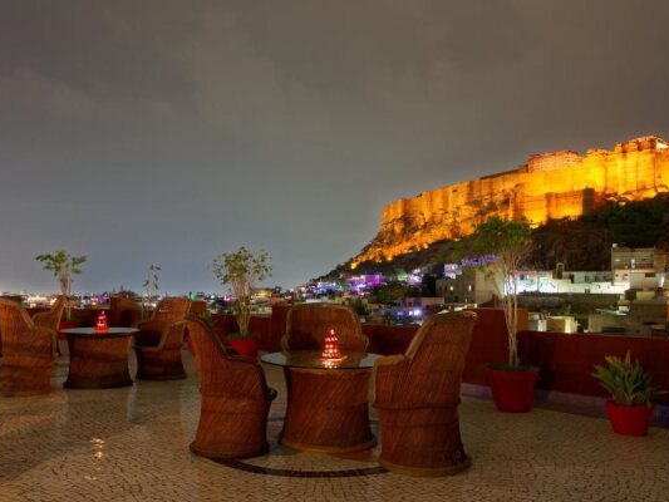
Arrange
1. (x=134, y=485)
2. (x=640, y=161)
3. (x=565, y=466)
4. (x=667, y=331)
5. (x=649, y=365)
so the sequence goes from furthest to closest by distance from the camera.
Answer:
1. (x=640, y=161)
2. (x=667, y=331)
3. (x=649, y=365)
4. (x=565, y=466)
5. (x=134, y=485)

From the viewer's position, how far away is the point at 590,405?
5694 millimetres

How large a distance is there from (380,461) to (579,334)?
10.2ft

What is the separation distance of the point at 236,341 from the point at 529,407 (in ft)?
16.1

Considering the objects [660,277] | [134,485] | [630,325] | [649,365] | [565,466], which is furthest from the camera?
[660,277]

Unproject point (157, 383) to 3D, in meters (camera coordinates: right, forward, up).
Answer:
(-2.21, 7.06, -1.65)

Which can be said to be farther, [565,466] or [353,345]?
[353,345]

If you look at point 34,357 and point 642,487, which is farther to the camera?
point 34,357

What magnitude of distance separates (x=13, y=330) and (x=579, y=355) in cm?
592

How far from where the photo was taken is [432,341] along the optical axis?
3598 millimetres

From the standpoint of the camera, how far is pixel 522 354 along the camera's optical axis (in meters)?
6.38

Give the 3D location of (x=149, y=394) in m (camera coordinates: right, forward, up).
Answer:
(-2.03, 6.23, -1.58)

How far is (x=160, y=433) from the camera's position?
4450 mm

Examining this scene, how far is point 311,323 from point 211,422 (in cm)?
201

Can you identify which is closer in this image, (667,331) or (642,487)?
(642,487)

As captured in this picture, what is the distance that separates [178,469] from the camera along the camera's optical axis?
355cm

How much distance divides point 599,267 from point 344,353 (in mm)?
55348

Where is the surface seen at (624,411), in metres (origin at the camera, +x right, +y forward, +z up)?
(2.35, 4.73, -1.30)

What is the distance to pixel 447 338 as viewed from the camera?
3.62m

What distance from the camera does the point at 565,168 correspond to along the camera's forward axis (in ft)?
243

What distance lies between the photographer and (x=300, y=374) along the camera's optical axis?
4235 mm

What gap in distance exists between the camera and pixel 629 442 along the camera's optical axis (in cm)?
452

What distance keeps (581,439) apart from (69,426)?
13.5 feet
